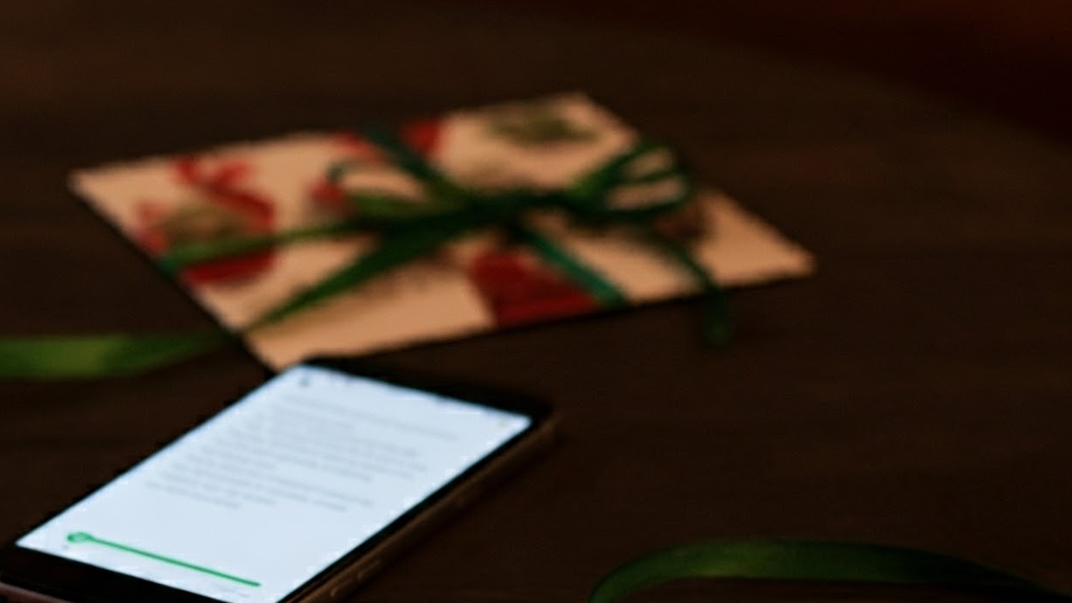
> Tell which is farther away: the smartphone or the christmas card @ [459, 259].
the christmas card
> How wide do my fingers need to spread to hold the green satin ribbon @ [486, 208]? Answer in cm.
0.9 centimeters
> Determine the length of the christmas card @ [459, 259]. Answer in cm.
17.2 centimeters
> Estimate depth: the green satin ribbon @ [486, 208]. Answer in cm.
72.8 centimeters
